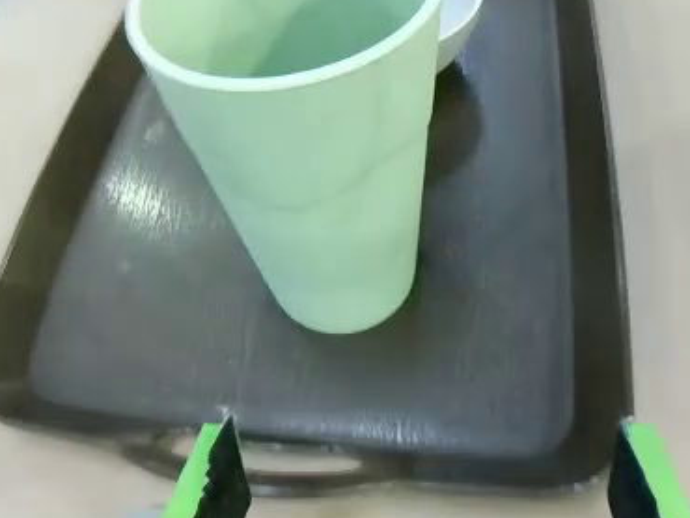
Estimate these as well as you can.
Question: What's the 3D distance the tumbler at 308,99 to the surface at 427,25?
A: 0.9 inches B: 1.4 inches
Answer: B

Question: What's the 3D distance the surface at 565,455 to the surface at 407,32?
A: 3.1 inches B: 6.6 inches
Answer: B

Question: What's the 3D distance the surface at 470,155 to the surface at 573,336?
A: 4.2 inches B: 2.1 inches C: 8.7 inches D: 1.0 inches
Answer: A

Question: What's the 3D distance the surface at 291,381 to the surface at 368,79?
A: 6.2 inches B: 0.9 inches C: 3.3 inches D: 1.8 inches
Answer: A

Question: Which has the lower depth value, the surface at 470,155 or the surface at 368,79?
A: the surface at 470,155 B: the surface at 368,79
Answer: B

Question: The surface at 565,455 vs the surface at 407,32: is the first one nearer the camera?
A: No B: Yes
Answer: A

